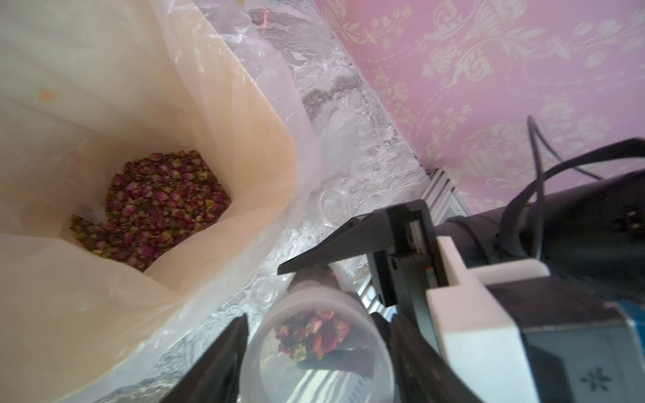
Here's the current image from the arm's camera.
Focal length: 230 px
1. How far must the arm move sideways so the gripper is aligned with the lined bin at pixel <275, 139>? No need to be exact.
left 4 centimeters
2. If the gripper moves 6 centimeters in the direction it points, is it still short of the lined bin at pixel <275, 139>, or not? Write 1 for yes and 0 for no.
1
